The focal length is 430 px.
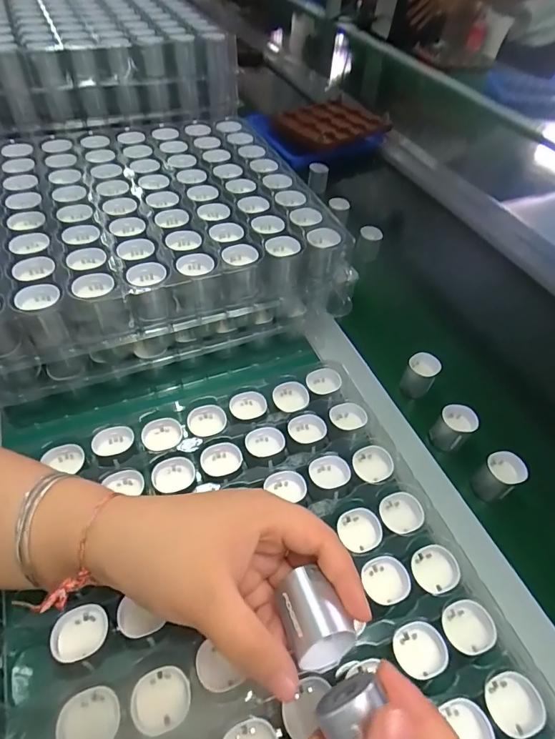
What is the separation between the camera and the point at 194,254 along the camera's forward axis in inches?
14.10

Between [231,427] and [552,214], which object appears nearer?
[231,427]

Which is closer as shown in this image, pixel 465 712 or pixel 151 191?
pixel 465 712

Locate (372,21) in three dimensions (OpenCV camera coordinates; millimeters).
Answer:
(302, -1110, 1365)

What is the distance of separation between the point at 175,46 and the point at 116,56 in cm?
7.3

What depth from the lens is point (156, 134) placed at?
498 millimetres

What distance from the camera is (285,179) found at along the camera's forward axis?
44.3 centimetres

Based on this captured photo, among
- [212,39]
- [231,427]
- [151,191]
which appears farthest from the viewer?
[212,39]

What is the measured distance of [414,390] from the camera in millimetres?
428

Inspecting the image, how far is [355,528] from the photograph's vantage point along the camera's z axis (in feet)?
1.00

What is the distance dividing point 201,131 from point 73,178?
0.17 metres

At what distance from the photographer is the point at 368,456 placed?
1.107ft

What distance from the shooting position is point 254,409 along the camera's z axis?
0.37 meters

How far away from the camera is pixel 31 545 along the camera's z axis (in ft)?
0.71

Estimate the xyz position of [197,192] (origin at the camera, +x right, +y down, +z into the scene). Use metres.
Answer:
(-0.079, -0.175, 0.423)

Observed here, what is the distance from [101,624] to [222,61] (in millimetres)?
611

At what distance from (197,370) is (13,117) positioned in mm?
366

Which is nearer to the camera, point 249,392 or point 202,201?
point 249,392

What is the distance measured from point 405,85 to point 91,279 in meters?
1.35

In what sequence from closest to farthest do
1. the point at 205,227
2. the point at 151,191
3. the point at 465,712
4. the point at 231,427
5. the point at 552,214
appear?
the point at 465,712 < the point at 231,427 < the point at 205,227 < the point at 151,191 < the point at 552,214

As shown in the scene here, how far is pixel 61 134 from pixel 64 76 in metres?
0.06

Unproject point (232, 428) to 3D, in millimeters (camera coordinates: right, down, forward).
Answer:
(-35, 47, 337)

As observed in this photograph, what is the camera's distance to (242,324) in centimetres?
40.8
